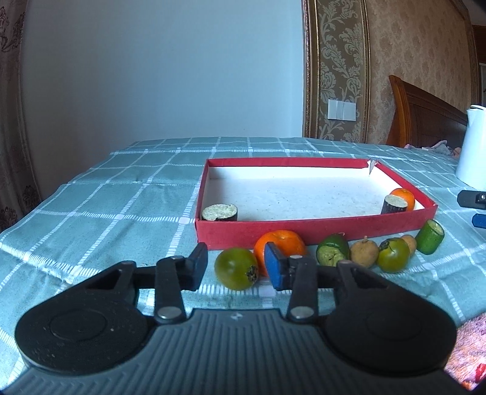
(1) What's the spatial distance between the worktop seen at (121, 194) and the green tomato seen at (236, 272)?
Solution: 0.251 m or so.
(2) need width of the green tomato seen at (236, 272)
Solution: roughly 0.032 m
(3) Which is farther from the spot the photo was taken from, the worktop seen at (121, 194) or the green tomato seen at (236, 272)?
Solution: It would be the worktop.
